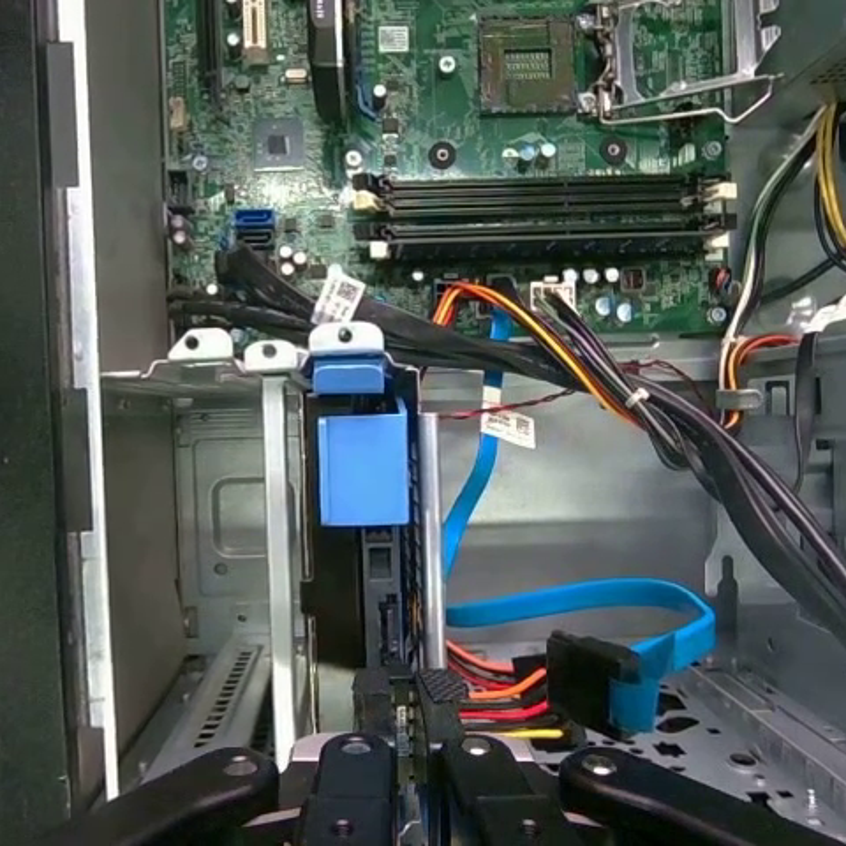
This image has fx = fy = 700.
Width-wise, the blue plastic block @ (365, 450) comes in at 2.1 centimetres.
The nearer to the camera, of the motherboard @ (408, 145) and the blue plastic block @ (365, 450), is the blue plastic block.
